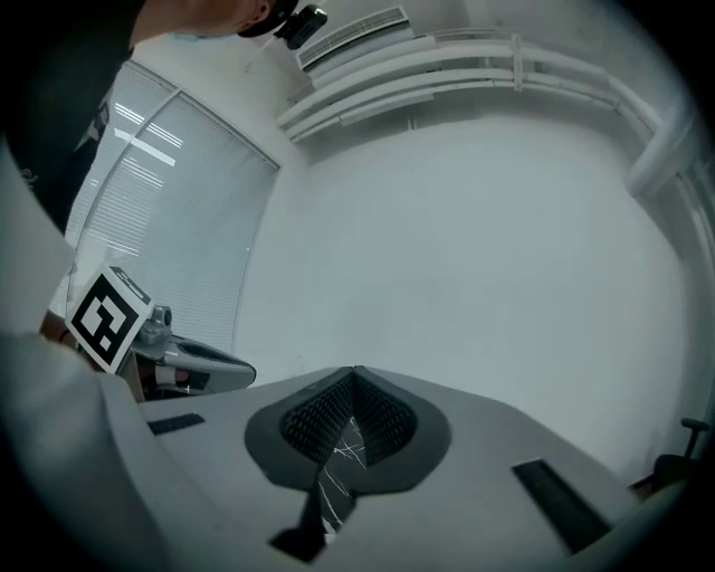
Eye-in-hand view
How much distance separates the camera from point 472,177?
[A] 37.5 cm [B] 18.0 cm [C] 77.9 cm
C
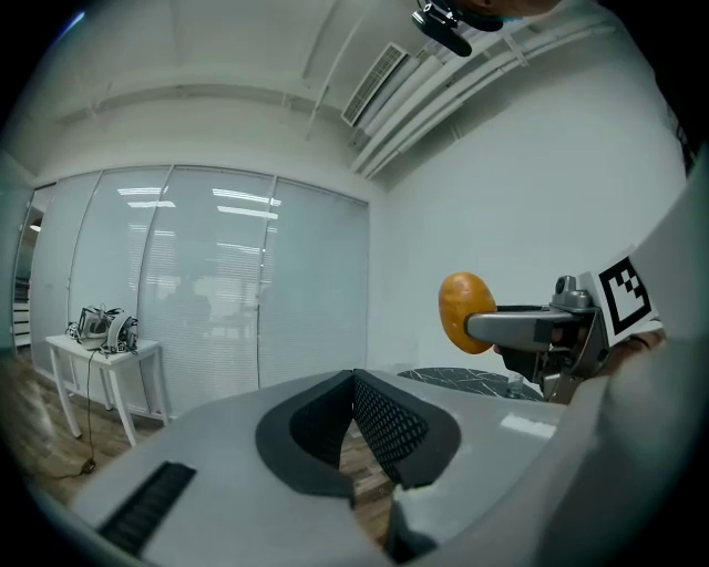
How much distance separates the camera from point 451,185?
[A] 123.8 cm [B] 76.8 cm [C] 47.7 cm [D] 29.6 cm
A
